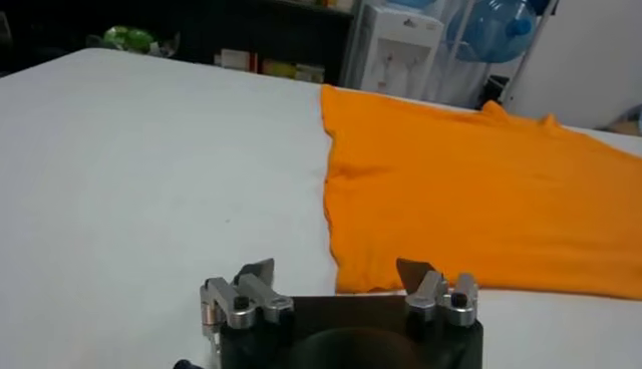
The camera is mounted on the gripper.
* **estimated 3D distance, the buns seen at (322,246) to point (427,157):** no buns in view
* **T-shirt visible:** true
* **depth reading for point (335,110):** 51 cm
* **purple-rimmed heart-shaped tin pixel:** no purple-rimmed heart-shaped tin in this image
